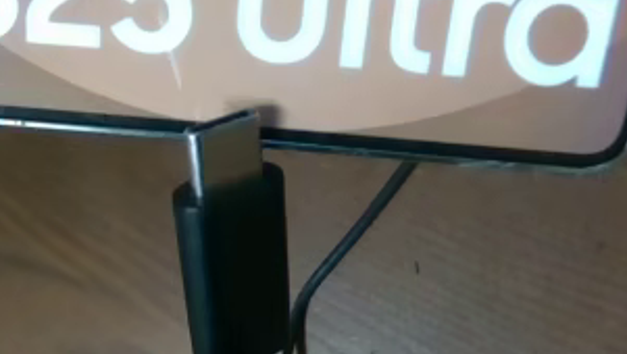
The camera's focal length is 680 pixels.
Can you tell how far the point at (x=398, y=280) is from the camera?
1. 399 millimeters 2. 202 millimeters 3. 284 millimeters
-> 3
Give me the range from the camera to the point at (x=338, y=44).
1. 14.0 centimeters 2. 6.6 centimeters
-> 2
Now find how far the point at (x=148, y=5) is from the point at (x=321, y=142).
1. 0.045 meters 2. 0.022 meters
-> 2
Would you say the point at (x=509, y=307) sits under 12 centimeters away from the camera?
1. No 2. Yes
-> 1
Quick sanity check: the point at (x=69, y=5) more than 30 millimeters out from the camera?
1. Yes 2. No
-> 1
